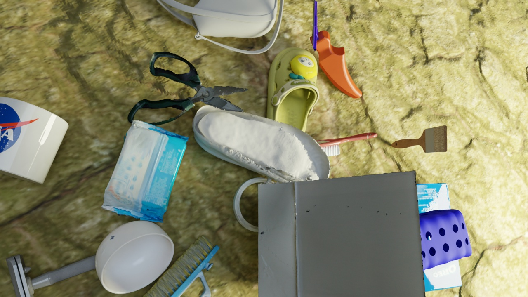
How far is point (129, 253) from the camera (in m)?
0.51
